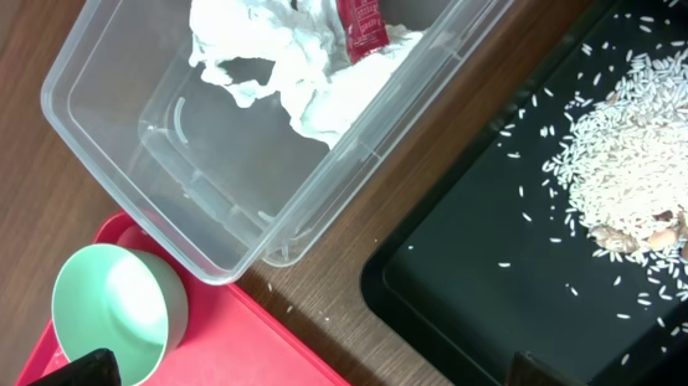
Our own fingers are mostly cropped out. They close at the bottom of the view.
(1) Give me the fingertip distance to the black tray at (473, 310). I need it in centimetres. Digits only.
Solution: 21.9
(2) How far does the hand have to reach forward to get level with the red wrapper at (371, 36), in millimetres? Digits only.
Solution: 208
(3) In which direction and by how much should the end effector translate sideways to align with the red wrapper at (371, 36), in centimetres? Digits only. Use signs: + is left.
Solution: -3.7
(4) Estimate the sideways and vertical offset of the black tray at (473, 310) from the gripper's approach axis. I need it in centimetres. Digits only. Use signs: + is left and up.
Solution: [-11.2, -10.1]
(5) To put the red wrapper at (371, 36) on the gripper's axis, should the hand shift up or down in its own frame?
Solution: up
